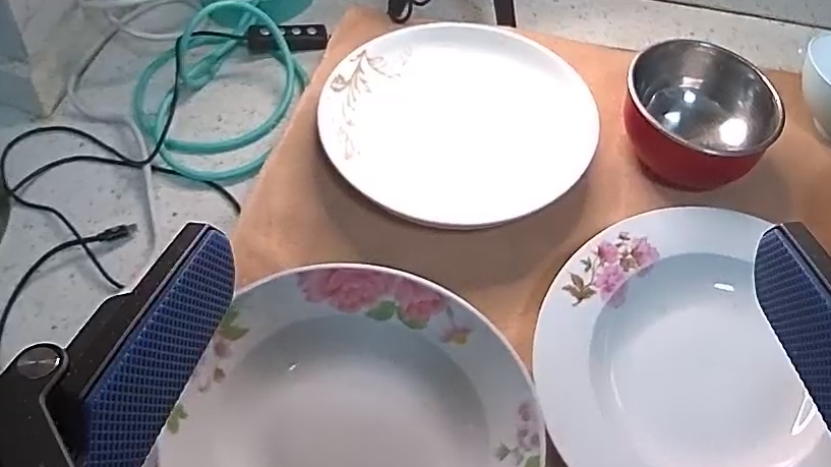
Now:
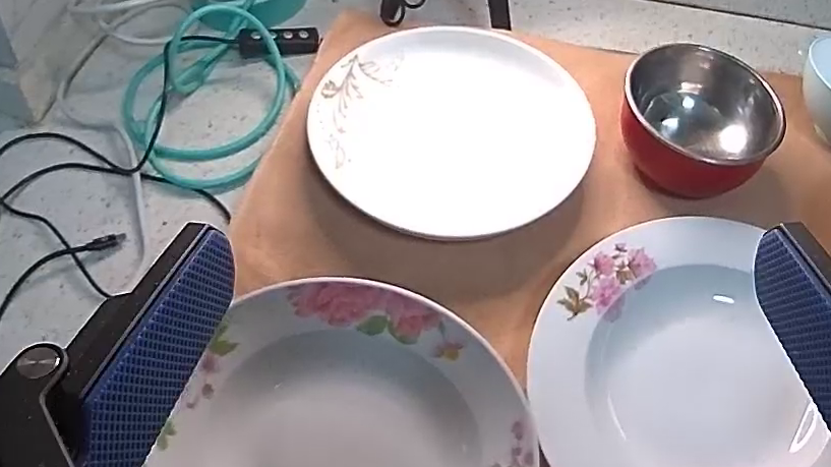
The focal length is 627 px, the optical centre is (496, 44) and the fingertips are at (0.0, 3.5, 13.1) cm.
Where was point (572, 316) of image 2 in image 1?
[577, 303]
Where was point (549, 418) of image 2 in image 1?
[555, 401]
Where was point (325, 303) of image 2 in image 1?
[335, 289]
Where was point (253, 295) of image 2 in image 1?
[264, 282]
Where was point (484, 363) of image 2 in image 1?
[491, 347]
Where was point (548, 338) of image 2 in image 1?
[554, 323]
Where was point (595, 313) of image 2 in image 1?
[599, 300]
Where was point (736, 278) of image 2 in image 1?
[737, 267]
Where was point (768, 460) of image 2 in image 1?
[769, 444]
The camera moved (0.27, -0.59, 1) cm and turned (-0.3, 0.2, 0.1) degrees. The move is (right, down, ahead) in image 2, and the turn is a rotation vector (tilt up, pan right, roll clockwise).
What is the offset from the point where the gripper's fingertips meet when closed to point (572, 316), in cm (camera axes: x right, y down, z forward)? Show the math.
Same point in image 1: (577, 303)
Lens distortion: too large to triangulate
Depth: about 29.8 cm
Right of the camera: about 3.9 cm
Down from the camera: about 13.9 cm
Offset = (right, down, depth) - fingertips = (3.9, 13.9, 29.8) - (0.0, 3.5, 13.1) = (3.9, 10.4, 16.7) cm
Would closing now pinch that exact spot? no
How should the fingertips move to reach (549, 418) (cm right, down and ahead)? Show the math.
Same point in image 1: (555, 401)
Lens distortion: too large to triangulate
Depth: about 25.2 cm
Right of the camera: about 2.5 cm
Down from the camera: about 17.3 cm
Offset = (right, down, depth) - fingertips = (2.5, 17.3, 25.2) - (0.0, 3.5, 13.1) = (2.5, 13.8, 12.1) cm
Would closing now pinch that exact spot? no
